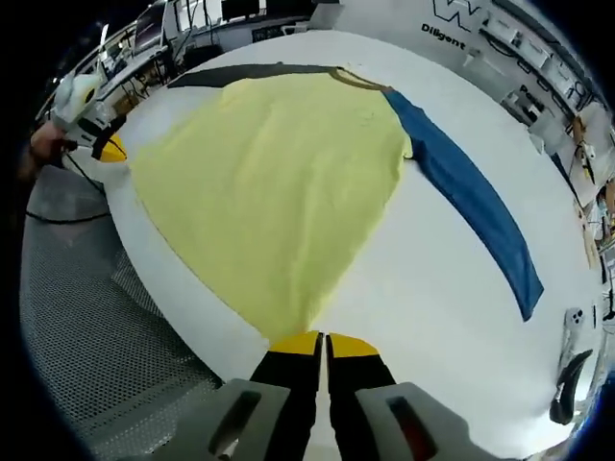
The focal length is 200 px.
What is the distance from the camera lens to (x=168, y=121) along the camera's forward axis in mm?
241

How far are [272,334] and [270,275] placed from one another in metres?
0.05

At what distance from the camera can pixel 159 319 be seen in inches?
5.34

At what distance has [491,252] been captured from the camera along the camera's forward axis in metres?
0.18

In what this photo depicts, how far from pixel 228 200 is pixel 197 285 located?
0.09 meters

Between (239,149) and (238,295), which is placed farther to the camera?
(239,149)

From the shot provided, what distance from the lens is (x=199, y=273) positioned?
0.16m

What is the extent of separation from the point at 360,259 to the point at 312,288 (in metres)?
0.05

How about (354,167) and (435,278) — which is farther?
(354,167)

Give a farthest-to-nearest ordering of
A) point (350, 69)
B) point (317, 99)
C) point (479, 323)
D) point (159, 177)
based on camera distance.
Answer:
point (350, 69) → point (317, 99) → point (159, 177) → point (479, 323)

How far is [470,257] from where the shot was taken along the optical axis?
0.580 ft

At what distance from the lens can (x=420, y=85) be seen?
339mm

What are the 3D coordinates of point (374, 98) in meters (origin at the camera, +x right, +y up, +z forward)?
(0.091, 0.241, 0.272)

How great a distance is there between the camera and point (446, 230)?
18.7cm

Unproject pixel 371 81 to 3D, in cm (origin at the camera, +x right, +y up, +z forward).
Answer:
(10.4, 32.7, 30.9)

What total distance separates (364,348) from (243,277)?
11.4 cm

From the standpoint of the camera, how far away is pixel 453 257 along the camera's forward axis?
17.6 centimetres
